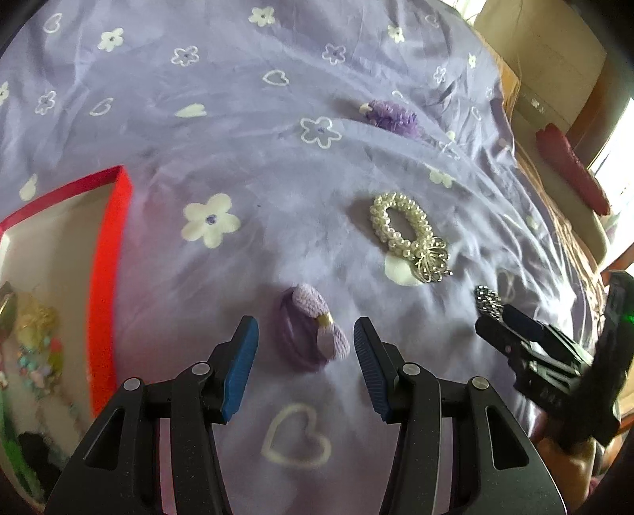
Say the depth of the red box near (106,277). No need to be exact. Reply in plain English. The depth is 110 millimeters.
What's the z-distance of the purple pom-pom near (392,115) from the camera? No need to be exact. Reply in plain English. Estimated at 260 millimeters.
Is the gap between the camera and the point at (140,254) smaller than 200 millimeters? Yes or no? yes
Of the point at (347,388) and the point at (180,85), which is a longer way from the camera? Reply in plain English. Looks like the point at (180,85).
